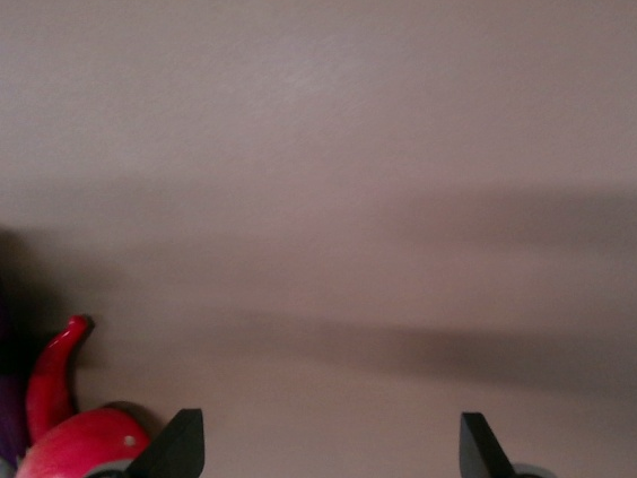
* **the red fruit located at 73,453 vertical alignment error from the gripper's centerline, hand camera:** down 7.5 centimeters
* **tool tip to the red fruit located at 73,453 along axis:** 10.7 centimeters
* **finger-to-chili located at 51,375 gap:** 26.9 centimeters
* **the red fruit located at 73,453 left-right relation to gripper:** left
